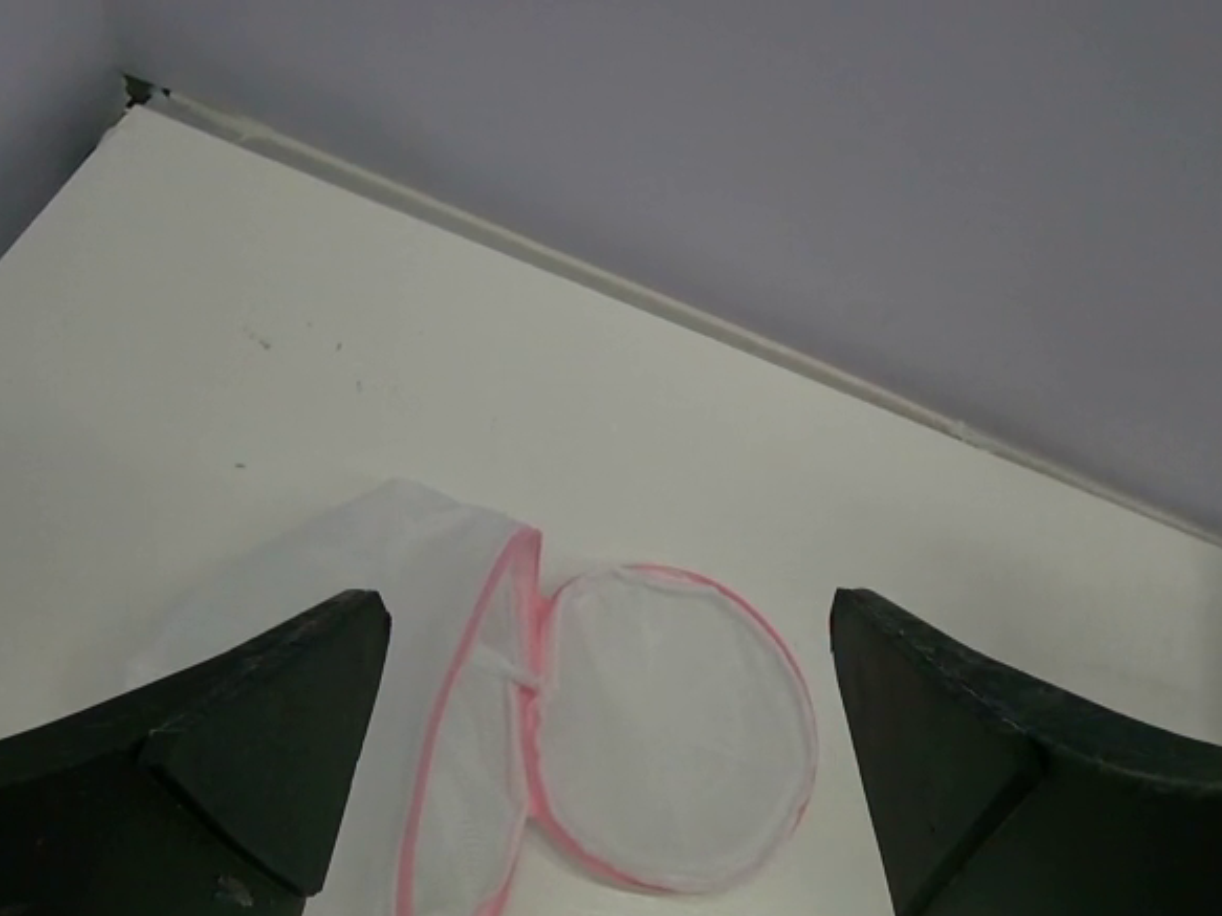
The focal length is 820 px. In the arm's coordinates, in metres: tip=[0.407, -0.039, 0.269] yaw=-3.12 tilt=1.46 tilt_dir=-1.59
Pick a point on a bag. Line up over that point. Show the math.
Bag: pixel (634, 734)
Where the gripper would land: (426, 836)
Offset right in the image ~ 0.095 m
Offset up in the image ~ 0.057 m
Image right, in the arm's axes = (cos(yaw), sin(yaw)) = (cos(-3.12), sin(-3.12)) = (-1.000, -0.022)
Image up, in the arm's axes = (-sin(yaw), cos(yaw)) = (0.022, -1.000)
Move = offset right * image right + offset up * image up = 0.095 * (-1.000, -0.022) + 0.057 * (0.022, -1.000) = (-0.094, -0.059) m
Target = tip + move = (0.407, -0.039) + (-0.094, -0.059) = (0.313, -0.098) m
Length of the move = sqrt((-0.094)**2 + (-0.059)**2) = 0.111 m
Lined up before the move (within 0.02 m)? 0.111 >= 0.02, so no
